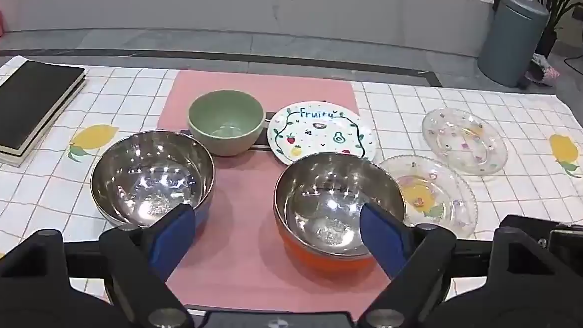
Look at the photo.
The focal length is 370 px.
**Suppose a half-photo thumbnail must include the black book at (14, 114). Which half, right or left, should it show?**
Left.

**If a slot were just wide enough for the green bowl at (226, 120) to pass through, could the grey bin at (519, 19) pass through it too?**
No.

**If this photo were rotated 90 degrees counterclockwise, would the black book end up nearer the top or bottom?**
Bottom.

